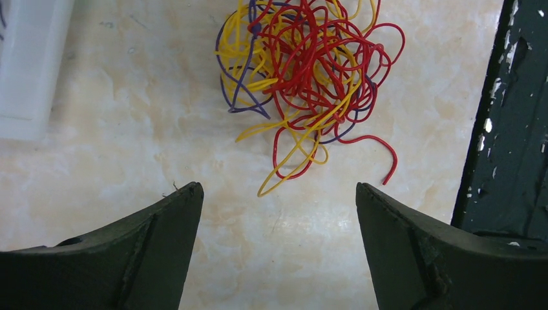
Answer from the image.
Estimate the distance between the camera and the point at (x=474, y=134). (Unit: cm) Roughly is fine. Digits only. 24
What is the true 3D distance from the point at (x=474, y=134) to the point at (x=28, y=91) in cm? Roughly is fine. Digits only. 35
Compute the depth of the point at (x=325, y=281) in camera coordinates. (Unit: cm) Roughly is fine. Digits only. 26
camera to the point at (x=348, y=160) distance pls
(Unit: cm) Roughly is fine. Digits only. 24
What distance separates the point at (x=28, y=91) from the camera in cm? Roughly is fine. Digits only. 19
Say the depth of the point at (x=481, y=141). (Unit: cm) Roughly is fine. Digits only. 24
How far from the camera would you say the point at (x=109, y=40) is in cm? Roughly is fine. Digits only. 22
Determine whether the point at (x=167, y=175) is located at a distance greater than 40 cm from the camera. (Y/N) N
